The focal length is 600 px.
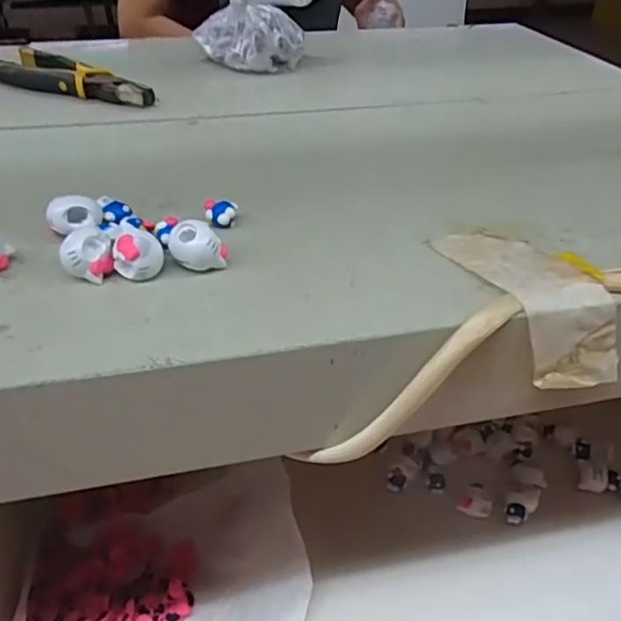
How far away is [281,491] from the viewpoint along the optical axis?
43.6cm

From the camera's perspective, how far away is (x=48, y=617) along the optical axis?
407 millimetres

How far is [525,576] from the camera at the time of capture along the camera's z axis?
16.82 inches

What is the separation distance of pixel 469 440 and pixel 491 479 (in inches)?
1.69

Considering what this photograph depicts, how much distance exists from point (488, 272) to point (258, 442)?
0.128m

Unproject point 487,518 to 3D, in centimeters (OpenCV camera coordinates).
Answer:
(13.8, 16.1, 46.0)

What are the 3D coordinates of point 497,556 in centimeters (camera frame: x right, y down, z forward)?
(13.8, 18.2, 43.8)

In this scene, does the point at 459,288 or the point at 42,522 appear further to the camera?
the point at 42,522

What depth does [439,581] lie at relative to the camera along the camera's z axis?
1.411 ft

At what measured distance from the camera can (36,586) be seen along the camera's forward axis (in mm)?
415

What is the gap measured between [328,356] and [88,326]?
99mm

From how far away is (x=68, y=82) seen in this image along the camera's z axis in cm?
52.3

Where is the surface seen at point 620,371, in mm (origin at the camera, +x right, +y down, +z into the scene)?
(143, 28, 272)

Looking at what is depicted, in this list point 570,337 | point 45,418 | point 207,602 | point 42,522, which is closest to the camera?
point 45,418

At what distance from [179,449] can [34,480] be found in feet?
0.188

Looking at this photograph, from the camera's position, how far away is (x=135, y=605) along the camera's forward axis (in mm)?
407

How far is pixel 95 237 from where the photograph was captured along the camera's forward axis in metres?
0.269

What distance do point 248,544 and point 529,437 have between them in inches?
10.07

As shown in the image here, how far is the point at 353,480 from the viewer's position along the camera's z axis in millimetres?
495

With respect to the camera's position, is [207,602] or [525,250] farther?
[207,602]

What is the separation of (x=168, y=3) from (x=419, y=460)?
0.888m

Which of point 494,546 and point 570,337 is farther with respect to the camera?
point 494,546

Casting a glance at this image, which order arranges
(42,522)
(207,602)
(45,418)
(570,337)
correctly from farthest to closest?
(42,522) > (207,602) > (570,337) > (45,418)
